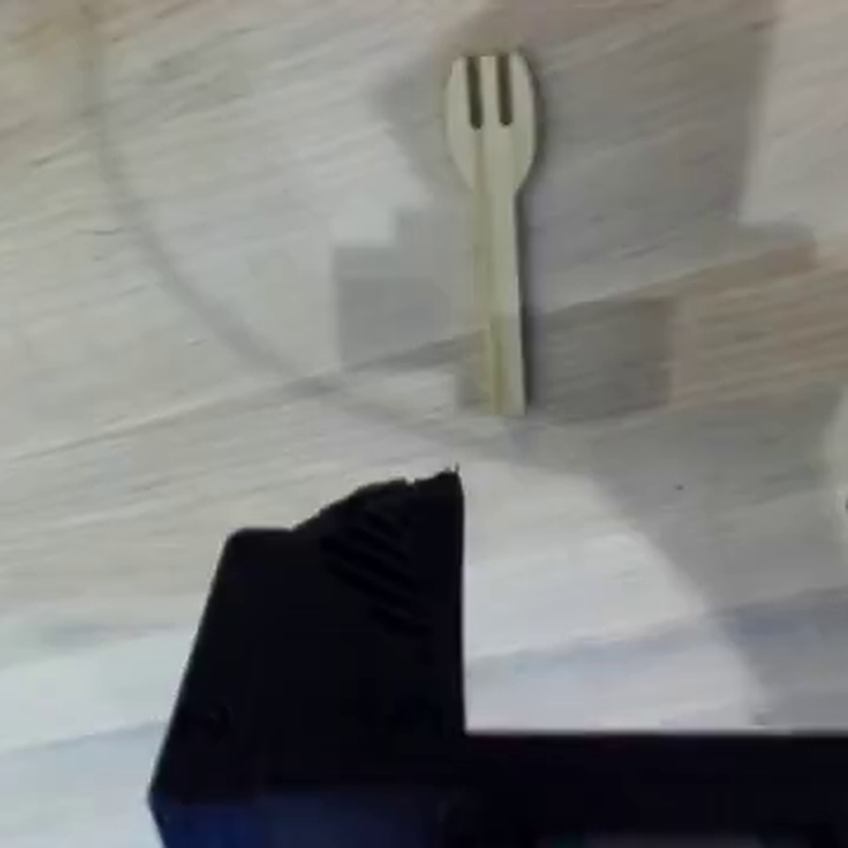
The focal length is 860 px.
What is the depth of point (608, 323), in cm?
28.1
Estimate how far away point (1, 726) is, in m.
0.389
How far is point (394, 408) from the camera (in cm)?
30.1
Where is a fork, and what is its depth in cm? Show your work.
Location: (493, 224)
Edge pixels: (491, 53), (491, 408)
Apparent size = 408 - 53 = 355 px
Physical size ~ 11.3 cm
Depth = focal length * physical size / apparent size = 860 * 11.3 / 355 = 27.4 cm
